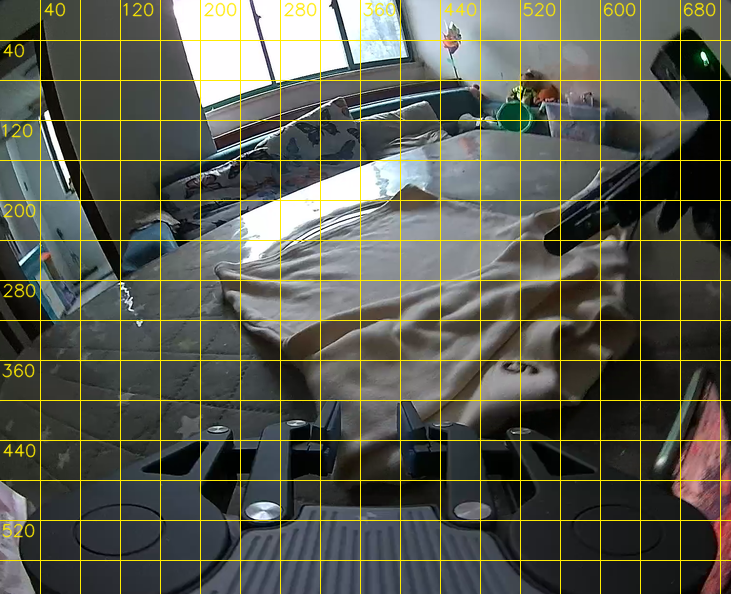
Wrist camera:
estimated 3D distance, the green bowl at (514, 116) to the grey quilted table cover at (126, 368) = 243.4 cm.
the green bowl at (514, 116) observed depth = 199.1 cm.
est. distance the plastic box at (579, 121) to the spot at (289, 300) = 211.0 cm.
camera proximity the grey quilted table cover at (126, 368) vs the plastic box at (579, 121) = The grey quilted table cover.
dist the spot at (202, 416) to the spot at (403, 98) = 240.5 cm.
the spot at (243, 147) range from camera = 175.2 cm.
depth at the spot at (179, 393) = 24.3 cm.
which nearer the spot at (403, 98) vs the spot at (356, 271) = The spot at (356, 271).
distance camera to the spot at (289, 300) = 31.9 cm.
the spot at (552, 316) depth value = 19.9 cm.
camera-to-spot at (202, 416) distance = 21.9 cm.
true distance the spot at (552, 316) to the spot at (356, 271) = 18.5 cm.
